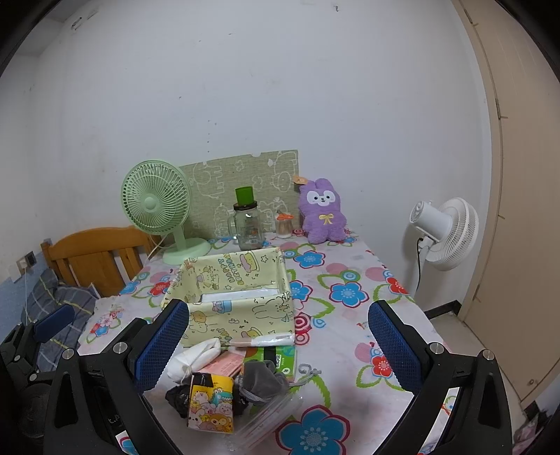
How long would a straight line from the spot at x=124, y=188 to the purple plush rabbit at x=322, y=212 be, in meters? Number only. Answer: 0.581
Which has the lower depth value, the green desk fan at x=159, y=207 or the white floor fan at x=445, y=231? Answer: green desk fan
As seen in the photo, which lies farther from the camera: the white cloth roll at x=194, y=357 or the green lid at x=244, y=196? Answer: green lid
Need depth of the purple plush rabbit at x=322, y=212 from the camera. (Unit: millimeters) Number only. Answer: 632
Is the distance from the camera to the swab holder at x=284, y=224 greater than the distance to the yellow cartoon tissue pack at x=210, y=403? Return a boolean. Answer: true
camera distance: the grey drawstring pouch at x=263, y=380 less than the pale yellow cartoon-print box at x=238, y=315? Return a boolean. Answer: true
